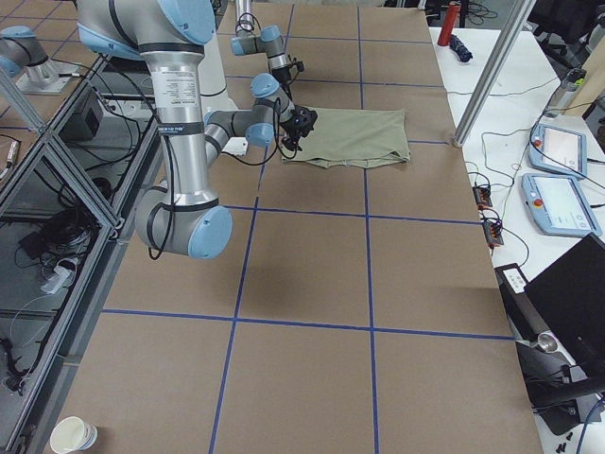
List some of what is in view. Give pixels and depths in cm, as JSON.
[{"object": "black laptop", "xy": [568, 295], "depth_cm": 87.5}, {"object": "aluminium frame post", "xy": [520, 14], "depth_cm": 101.2}, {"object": "red cylinder bottle", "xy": [451, 14], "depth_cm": 195.4}]
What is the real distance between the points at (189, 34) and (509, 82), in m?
1.877
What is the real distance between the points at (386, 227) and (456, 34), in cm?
161.4
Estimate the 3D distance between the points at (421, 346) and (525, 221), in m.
0.736
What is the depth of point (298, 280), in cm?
109.0
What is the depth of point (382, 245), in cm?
116.4
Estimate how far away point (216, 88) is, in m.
1.258
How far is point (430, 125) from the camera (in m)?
1.509
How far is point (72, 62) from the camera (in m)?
1.801
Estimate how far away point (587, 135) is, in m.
1.620
